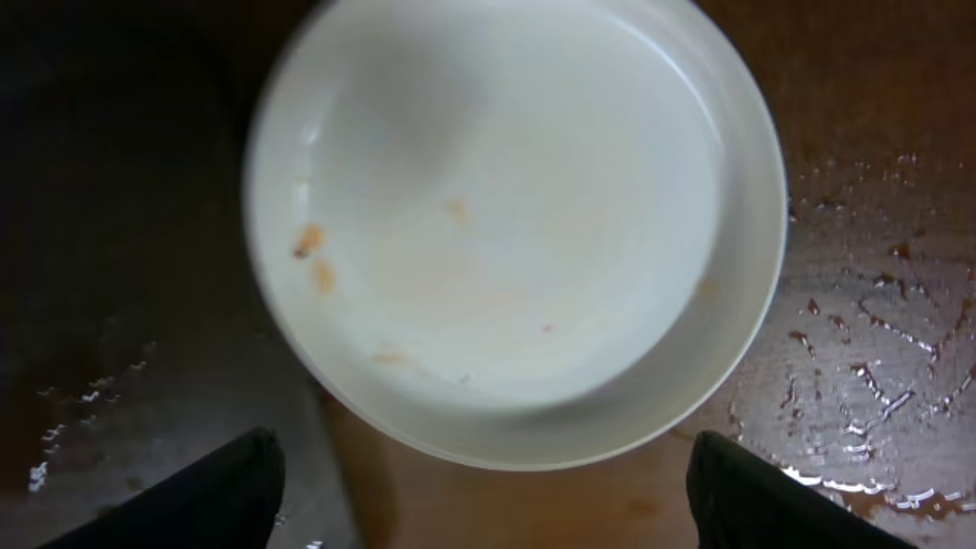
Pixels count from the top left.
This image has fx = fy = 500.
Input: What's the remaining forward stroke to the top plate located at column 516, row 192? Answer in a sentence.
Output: To be level with the top plate located at column 516, row 192, the gripper must still advance 11.1 cm.
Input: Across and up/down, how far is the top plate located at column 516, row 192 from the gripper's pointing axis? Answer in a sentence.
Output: The alignment correction needed for the top plate located at column 516, row 192 in the end effector's frame is 1.2 cm to the right and 2.1 cm up.
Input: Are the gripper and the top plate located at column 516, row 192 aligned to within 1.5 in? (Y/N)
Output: Y
